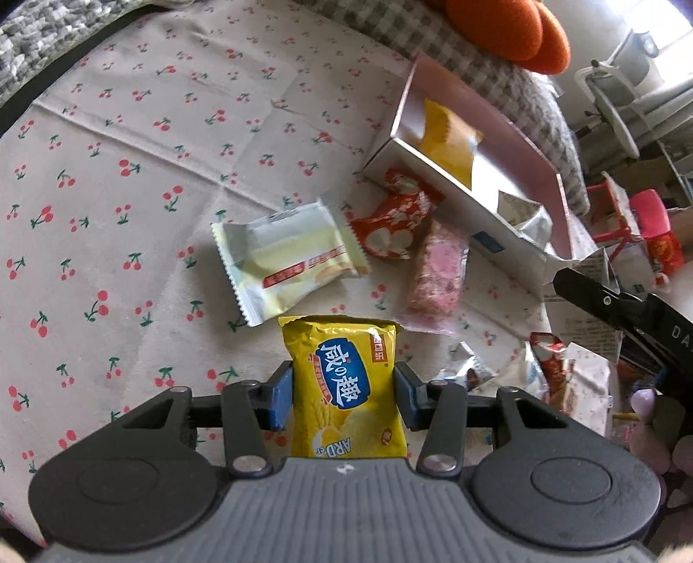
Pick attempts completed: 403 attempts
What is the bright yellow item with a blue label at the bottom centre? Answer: It is a small yellow snack packet held between the gripper's fingers.
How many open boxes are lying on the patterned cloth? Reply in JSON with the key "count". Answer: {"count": 1}
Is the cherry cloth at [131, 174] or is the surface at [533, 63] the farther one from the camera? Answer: The surface at [533, 63] sits farther back.
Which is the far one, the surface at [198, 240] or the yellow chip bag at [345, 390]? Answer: The surface at [198, 240] is farther.
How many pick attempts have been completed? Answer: 403 attempts
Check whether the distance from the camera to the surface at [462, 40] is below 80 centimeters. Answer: yes
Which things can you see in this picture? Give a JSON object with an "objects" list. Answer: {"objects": ["patterned cloth", "open box", "snack packets", "black gripper", "orange plush object", "checked fabric"]}
